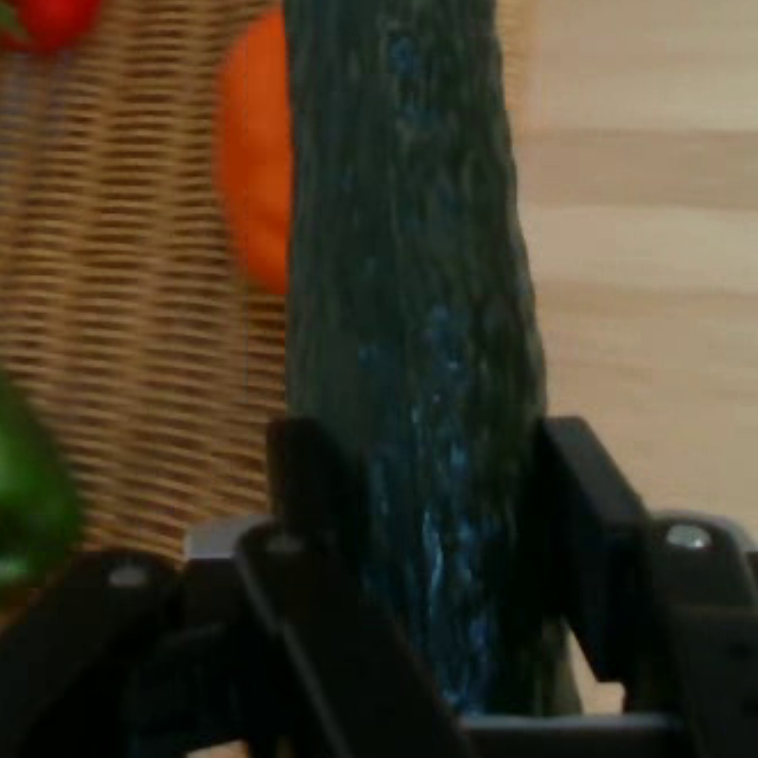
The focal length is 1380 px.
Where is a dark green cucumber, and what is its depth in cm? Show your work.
Position in the image: (412, 325)
Opposite edges: (295, 218), (515, 201)
Span in the image = √((515 − 295)² + (218 − 201)²) = 221 px
Physical span ≈ 2.9 cm
Depth = focal length × physical span ÷ span in the image = 1380 × 2.9 ÷ 221 = 18.1 cm
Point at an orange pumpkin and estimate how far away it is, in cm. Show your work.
Position in the image: (253, 125)
Opposite edges: (254, 24), (254, 279)
Span in the image = 279 − 24 = 255 px
Physical span ≈ 6.8 cm
Depth = focal length × physical span ÷ span in the image = 1380 × 6.8 ÷ 255 = 36.8 cm
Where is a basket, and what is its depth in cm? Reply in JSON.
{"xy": [106, 292], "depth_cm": 43.8}
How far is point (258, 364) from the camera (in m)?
0.41
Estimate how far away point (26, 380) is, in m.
0.44
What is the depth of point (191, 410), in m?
0.41
